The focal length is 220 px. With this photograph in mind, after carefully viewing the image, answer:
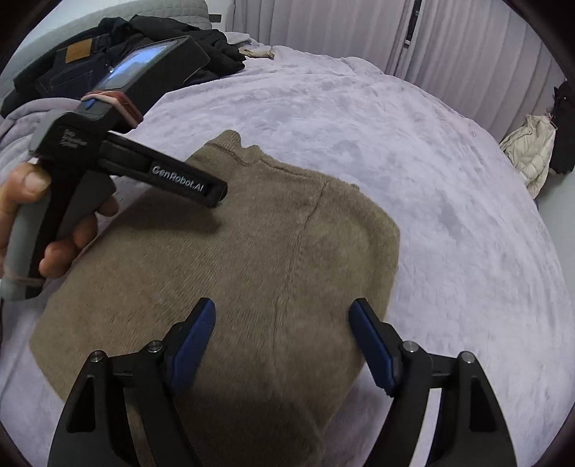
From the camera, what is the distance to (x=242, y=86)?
15.89 inches

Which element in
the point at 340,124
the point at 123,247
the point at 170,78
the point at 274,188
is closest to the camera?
the point at 170,78

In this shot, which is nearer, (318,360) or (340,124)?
(318,360)

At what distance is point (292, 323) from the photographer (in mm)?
112

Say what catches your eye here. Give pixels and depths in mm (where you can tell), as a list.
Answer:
- pale puffer jacket (528, 151)
- sweater (288, 234): 149 mm

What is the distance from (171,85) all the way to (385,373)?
0.18 m

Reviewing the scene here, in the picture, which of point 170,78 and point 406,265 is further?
point 406,265

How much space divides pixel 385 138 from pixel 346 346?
12.78 inches

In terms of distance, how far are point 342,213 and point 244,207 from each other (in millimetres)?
74

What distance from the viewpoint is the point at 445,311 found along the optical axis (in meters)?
0.14

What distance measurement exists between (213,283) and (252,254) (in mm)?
31

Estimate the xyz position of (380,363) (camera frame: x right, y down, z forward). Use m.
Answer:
(0.038, 0.045, 0.070)

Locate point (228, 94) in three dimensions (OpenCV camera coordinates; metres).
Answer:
(-0.097, -0.281, 0.333)

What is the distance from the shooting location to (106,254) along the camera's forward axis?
12.0 cm

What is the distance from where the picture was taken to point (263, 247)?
0.470ft

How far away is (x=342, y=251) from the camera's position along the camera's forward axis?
5.55 inches

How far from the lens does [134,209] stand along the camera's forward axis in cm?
14.7

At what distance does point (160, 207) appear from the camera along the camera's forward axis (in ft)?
0.50
